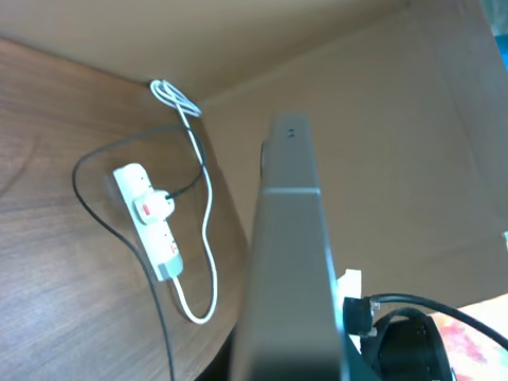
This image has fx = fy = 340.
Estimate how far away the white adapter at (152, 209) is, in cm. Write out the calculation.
Real size ≈ 20.2 cm
Endpoints: (133, 163), (179, 273)
Size in the image = √((179 - 133)² + (273 - 163)²) = 119 px
Distance = focal length · real size / size in the image = 340 · 20.2 / 119 = 57.7 cm
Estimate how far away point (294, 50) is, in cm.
84.2
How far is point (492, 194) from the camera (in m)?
0.833
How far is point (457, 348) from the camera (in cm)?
222.1
